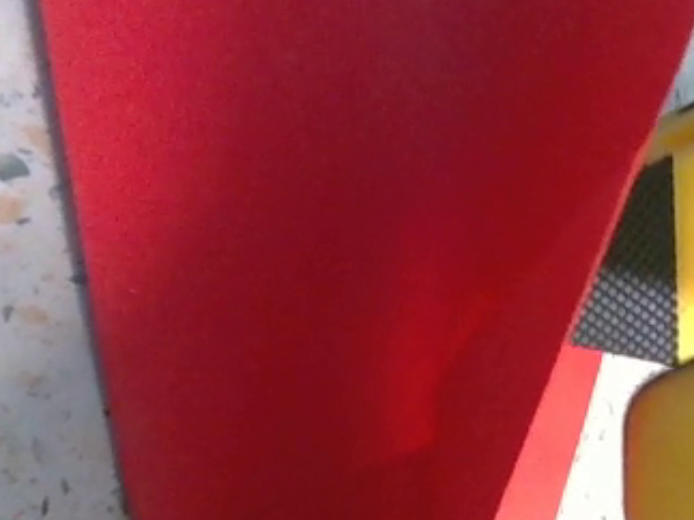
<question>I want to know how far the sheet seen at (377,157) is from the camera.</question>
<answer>About 3.9 in</answer>
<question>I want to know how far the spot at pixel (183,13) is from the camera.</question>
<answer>About 3.4 in</answer>
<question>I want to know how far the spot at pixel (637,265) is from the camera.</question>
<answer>About 4.2 in</answer>
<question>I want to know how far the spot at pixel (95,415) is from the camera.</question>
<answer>About 3.1 in</answer>
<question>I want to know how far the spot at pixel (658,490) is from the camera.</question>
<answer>About 2.4 in</answer>
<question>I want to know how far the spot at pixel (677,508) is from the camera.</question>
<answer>About 2.4 in</answer>
